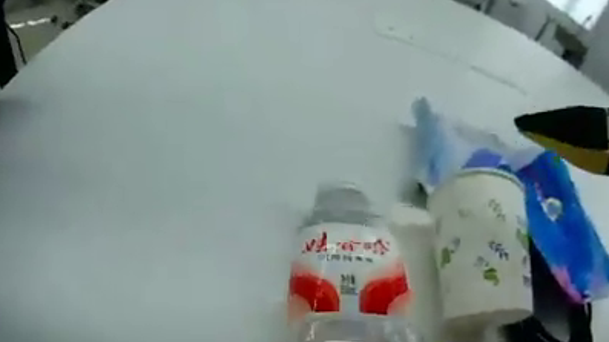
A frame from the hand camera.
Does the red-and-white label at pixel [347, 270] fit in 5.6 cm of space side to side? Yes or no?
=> Yes
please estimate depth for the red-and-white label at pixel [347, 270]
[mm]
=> 92 mm
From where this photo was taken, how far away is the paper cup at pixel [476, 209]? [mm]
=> 171 mm
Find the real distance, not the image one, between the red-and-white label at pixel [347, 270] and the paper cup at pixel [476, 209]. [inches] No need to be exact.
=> 4 in
